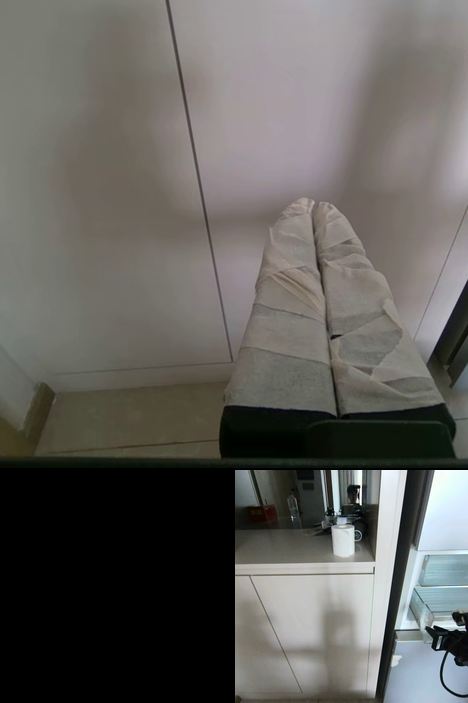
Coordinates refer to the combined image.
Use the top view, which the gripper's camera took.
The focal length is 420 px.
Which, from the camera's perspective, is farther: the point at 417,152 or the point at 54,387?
the point at 54,387

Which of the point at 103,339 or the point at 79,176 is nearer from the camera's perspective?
the point at 79,176

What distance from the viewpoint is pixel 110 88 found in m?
0.567

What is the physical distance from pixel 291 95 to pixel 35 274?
56.1 centimetres

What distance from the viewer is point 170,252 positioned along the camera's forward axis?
78.7 cm

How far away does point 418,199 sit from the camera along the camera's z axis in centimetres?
71.2

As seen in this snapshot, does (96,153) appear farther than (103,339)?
No

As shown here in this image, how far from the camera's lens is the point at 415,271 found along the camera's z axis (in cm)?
84.7

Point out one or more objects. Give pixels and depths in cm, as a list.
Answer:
- white cabinet doors (52,163): 64.8 cm

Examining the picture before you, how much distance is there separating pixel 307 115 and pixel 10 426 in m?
0.932

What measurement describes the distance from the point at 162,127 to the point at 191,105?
5.5 centimetres

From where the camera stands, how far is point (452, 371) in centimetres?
104.9

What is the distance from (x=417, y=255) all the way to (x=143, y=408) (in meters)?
0.778

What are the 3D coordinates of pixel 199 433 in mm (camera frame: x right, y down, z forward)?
(-86, 492, 1067)

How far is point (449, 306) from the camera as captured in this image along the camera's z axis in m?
0.939

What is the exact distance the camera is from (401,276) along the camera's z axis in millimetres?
856

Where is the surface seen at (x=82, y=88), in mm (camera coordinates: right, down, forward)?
(-192, -186, 567)

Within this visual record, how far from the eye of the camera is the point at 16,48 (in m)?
0.532
